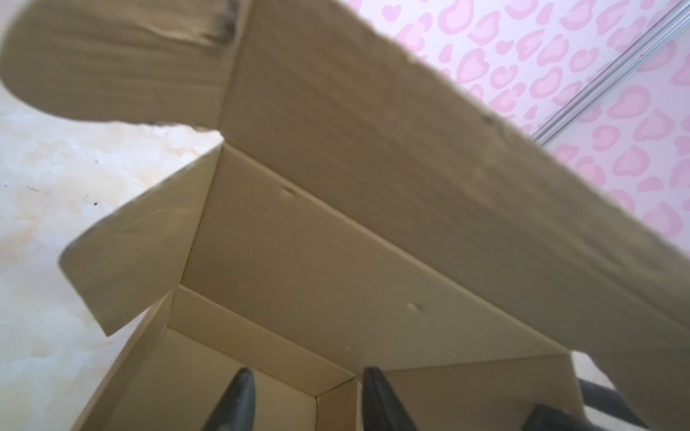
[request] From this vantage point, how far off is the spot at pixel (311,203)? Measure in m. Roughly is fine.
[reply] 0.09 m
[request] From this vantage point, how far off is the spot at pixel (653,70)? Measure in m. Roughly is fine.
[reply] 0.76 m
[request] From this vantage point, how far off is the spot at pixel (1,176)? Measure in m. Roughly is fine.
[reply] 0.22 m
[request] From this vantage point, how far off is the spot at pixel (380,243)? Measure in m. Roughly is fine.
[reply] 0.10 m
[request] From this vantage point, how far off is the spot at pixel (9,121)? Measure in m. Roughly is fine.
[reply] 0.24 m
[request] From this vantage point, how far off is the spot at pixel (543,224)? Measure in m. Roughly is fine.
[reply] 0.07 m
[request] distance from camera to the spot at pixel (282,14)? Measure in m. Roughly is fine.
[reply] 0.05 m
